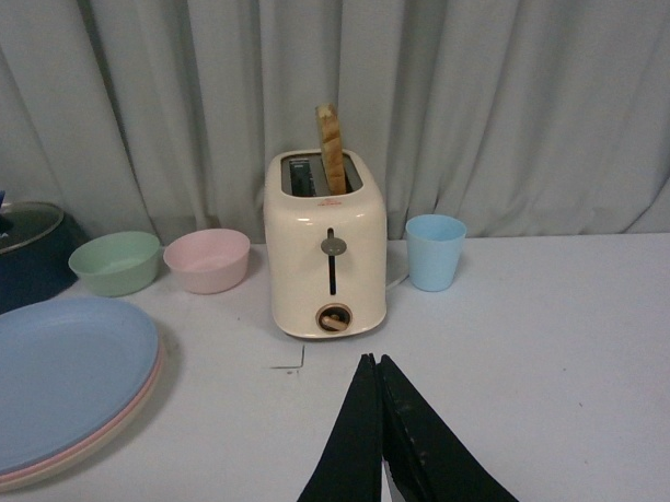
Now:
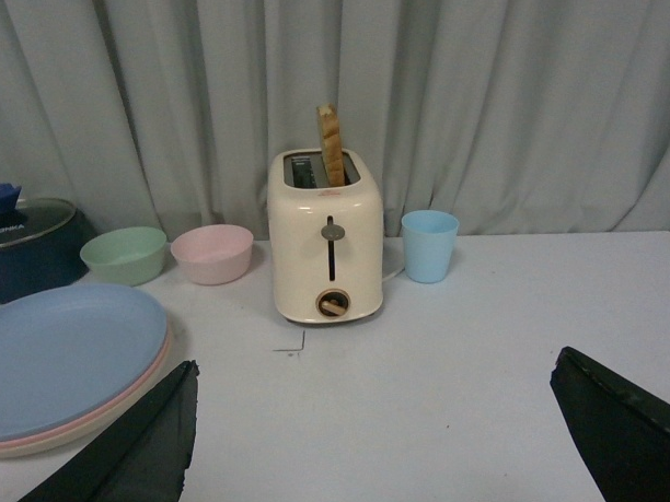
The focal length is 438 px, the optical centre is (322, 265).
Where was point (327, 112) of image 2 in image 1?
[327, 113]
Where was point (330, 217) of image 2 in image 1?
[330, 229]
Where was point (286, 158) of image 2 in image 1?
[283, 160]
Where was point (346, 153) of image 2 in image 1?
[347, 155]
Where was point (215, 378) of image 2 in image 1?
[209, 400]
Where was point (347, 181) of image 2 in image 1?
[348, 187]
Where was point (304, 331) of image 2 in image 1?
[304, 346]
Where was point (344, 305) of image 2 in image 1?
[345, 320]
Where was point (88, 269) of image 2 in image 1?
[77, 278]
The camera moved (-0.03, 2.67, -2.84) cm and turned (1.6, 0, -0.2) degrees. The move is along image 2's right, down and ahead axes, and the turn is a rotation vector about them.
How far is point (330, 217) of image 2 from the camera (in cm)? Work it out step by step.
Same point in image 1: (330, 229)
Lens distortion: small
Corrected for the turn = (330, 229) rotated by (-1.6, 0, 0.2) degrees = (330, 241)
Parallax in y = 241 - 217 = 24 px
Pixels from centre = 241 - 265 = -24 px
Depth = (focal length * move down - pixels from centre * move ahead) / parallax = (438 * 2.67 - (-24) * (-2.84)) / 24 = (1169.46 - 68.16) / 24 = 1101.3 / 24 = 45.9 cm
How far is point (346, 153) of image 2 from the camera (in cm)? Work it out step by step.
Same point in image 1: (347, 155)
Lens distortion: small
Corrected for the turn = (347, 155) rotated by (-1.6, 0, 0.2) degrees = (347, 168)
Parallax in y = 168 - 153 = 15 px
Pixels from centre = 168 - 265 = -97 px
Depth = (focal length * move down - pixels from centre * move ahead) / parallax = (438 * 2.67 - (-97) * (-2.84)) / 15 = (1169.46 - 275.48) / 15 = 893.98 / 15 = 59.6 cm
